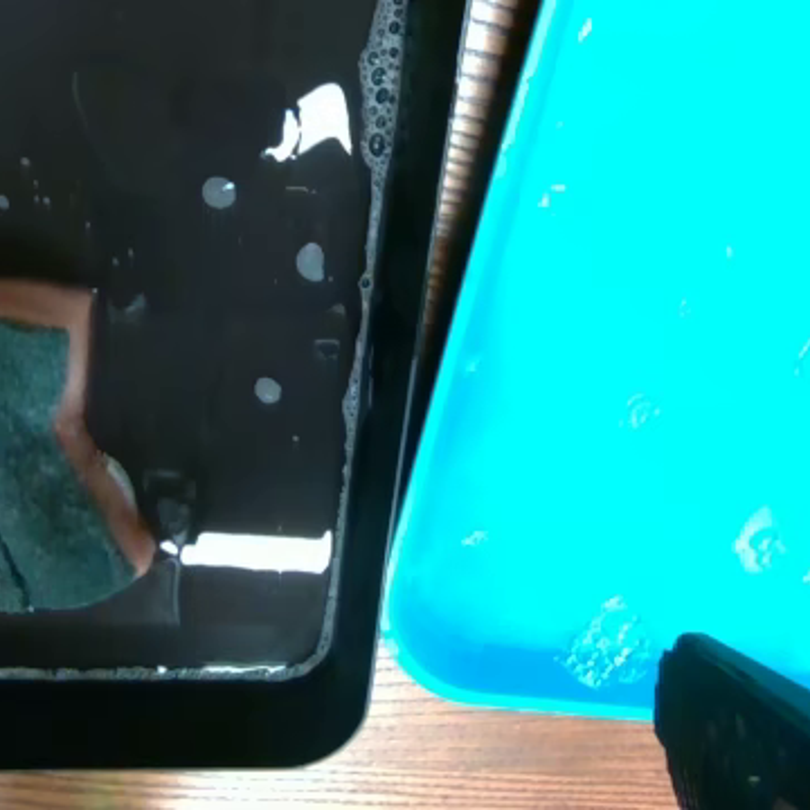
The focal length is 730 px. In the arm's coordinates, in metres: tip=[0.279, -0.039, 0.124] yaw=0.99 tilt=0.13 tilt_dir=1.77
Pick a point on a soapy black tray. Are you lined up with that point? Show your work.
Soapy black tray: at (262, 271)
Going straight down, the gripper lands at: (262, 365)
Gap right in the picture ≈ 0.001 m
Gap up in the picture ≈ 0.028 m
Picture right, in the arm's axes = (cos(yaw), sin(yaw)) = (cos(0.99), sin(0.99)) = (0.549, 0.836)
Picture up, in the arm's axes = (-sin(yaw), cos(yaw)) = (-0.836, 0.549)
Move = gap right × picture right + gap up × picture up = 0.001 × (0.549, 0.836) + 0.028 × (-0.836, 0.549) = (-0.023, 0.016) m
Goal = tip + move = (0.279, -0.039) + (-0.023, 0.016) = (0.256, -0.023) m
Distance to move = √((-0.023)² + 0.016²) = 0.028 m
Lined up (within 0.02 m)? 0.028 ≥ 0.02, so no
